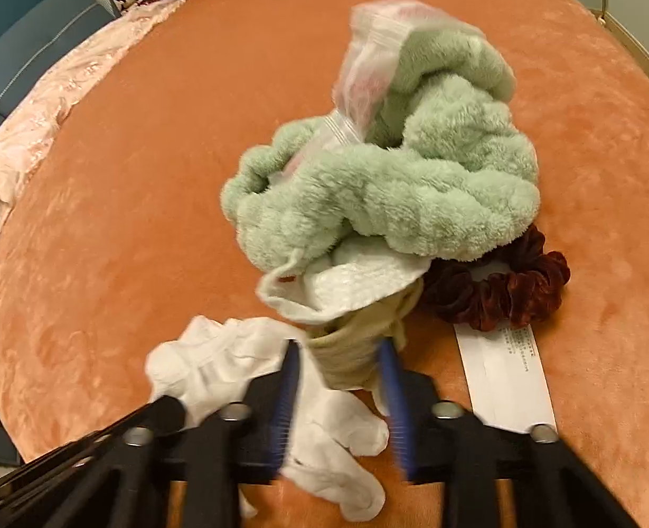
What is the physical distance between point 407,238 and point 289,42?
0.42 m

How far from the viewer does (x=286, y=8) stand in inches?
19.29

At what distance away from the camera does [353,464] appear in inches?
5.51

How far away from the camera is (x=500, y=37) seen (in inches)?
10.35

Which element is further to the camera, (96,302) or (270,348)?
(96,302)

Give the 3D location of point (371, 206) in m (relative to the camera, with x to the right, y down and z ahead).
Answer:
(0.016, -0.019, 0.107)

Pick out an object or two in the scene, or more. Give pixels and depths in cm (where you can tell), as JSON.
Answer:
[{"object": "white paper packet", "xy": [504, 374], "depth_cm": 14.1}, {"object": "white cloth", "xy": [356, 284], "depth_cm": 11.6}, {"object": "beige rolled sock", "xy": [356, 342], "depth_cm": 11.5}, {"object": "clear zip bag", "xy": [372, 67]}, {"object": "fluffy green towel", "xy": [393, 194], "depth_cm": 10.3}, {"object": "dark red scrunchie", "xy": [498, 284], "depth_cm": 13.3}]

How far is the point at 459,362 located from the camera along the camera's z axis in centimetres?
15.2

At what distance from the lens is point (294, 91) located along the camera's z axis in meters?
0.31

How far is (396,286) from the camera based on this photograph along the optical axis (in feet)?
0.38

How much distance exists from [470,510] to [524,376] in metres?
0.12

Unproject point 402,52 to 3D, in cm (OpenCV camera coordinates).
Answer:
(2.9, -8.3, 10.6)

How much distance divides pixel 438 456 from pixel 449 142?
10.8cm

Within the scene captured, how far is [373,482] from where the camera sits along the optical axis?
135 millimetres

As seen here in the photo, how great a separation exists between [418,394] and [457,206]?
0.06m

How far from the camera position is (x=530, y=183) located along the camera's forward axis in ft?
0.38

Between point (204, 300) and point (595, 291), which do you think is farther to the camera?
point (204, 300)

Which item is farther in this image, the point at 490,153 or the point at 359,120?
the point at 359,120
